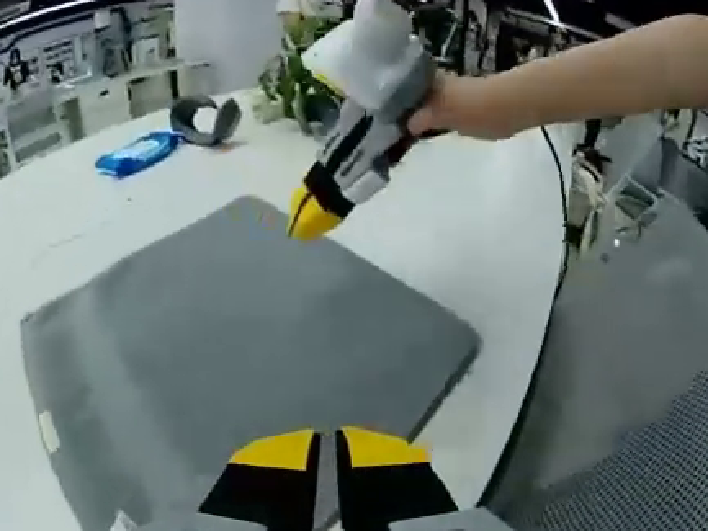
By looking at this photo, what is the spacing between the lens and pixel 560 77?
0.20 m

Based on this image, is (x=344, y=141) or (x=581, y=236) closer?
(x=344, y=141)

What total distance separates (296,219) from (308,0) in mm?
1647

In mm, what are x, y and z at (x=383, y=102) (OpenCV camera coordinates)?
(20, -108, 211)

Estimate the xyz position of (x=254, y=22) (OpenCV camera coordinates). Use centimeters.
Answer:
(-93.5, -235.5, 263.8)

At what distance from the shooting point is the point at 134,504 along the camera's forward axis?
158 millimetres

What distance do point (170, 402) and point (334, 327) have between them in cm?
15.8

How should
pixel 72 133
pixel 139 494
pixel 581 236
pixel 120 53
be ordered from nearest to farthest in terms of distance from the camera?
1. pixel 139 494
2. pixel 581 236
3. pixel 72 133
4. pixel 120 53

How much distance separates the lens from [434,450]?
22.6cm

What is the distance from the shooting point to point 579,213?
1007 mm

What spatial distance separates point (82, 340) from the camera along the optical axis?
0.26 meters

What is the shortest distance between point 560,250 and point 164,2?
652.0 centimetres

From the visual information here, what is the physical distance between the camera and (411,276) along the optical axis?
379mm

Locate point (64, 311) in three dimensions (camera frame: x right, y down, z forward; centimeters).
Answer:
(-31.5, 4.8, 27.8)

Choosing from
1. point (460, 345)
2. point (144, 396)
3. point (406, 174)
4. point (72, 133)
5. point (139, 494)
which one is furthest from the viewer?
point (72, 133)

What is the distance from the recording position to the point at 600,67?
18.2 cm

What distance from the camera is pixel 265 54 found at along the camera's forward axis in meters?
2.93

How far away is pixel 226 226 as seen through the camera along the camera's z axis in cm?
42.5

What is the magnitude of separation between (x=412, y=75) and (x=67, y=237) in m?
0.50

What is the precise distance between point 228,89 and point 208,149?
110.69 inches

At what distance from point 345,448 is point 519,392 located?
0.794ft

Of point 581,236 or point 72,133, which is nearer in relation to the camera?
point 581,236

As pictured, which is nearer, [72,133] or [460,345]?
[460,345]
